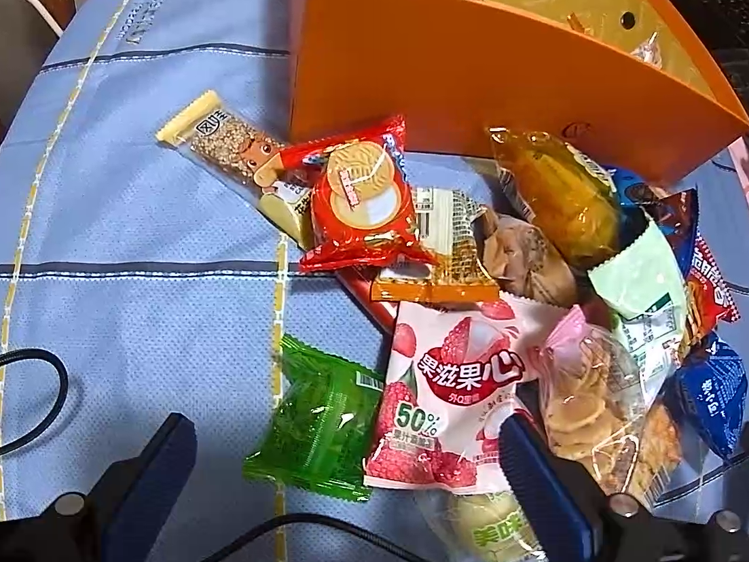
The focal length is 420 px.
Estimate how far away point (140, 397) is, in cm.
18.1
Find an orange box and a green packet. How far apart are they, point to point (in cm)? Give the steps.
Orange box: pixel (375, 45), depth ~ 15.5 cm
Green packet: pixel (315, 444), depth ~ 16.2 cm
Gap in the image plane ~ 17.0 cm
Depth gap = 16.2 - 15.5 = 0.7 cm
Distance = sqrt(gap in the image plane**2 + depth gap**2) = sqrt(17.0**2 + 0.7**2) = 17.0 cm
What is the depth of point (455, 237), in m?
0.195
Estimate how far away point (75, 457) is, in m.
0.167
